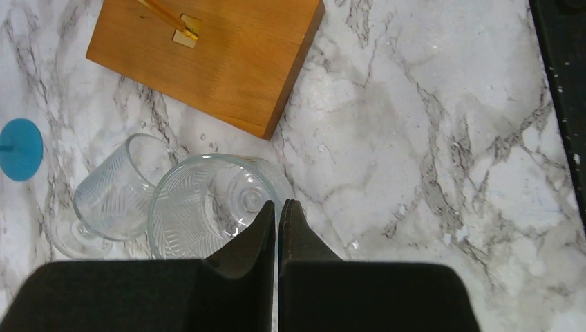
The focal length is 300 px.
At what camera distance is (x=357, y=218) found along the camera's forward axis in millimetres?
240

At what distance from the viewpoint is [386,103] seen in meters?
0.235

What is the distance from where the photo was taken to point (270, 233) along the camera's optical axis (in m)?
0.102

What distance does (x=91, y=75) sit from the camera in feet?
1.057

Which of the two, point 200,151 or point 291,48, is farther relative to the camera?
point 200,151

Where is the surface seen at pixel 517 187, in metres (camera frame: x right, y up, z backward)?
(0.157, -0.012, -0.209)

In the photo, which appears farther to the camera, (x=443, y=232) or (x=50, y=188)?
(x=50, y=188)

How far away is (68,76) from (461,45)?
396 millimetres

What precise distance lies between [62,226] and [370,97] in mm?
356

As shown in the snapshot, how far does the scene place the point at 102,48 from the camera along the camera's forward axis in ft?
0.953

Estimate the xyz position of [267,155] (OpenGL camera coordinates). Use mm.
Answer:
(-25, 12, -263)

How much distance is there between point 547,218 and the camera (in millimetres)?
204

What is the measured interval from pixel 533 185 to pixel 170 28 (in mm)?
318

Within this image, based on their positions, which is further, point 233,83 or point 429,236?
point 233,83

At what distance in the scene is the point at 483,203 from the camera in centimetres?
21.5

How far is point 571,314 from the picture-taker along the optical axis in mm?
200

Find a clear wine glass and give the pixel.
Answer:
(208, 208)

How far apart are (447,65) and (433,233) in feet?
0.415
